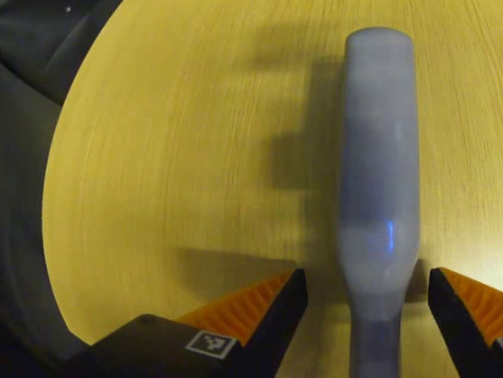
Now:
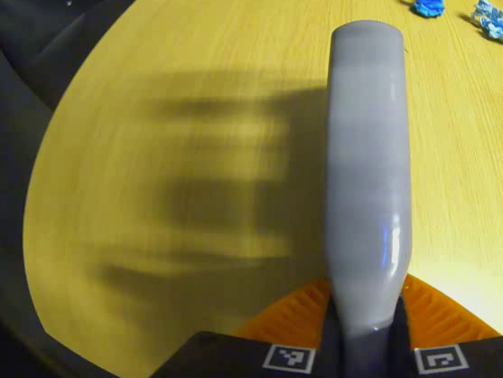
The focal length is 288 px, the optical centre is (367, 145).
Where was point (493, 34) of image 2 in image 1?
out of view
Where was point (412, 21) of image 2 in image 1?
out of view
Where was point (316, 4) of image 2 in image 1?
out of view
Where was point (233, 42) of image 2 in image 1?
[211, 30]
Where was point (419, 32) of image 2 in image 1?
out of view
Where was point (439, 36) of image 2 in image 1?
out of view
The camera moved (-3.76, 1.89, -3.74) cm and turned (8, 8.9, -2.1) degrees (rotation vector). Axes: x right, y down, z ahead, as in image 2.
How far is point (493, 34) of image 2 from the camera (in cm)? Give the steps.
In image 1: out of view, so can't triangulate
Depth by eye ≈ 29.5 cm
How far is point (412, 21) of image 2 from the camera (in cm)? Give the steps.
In image 1: out of view, so can't triangulate
Depth by eye ≈ 29.2 cm
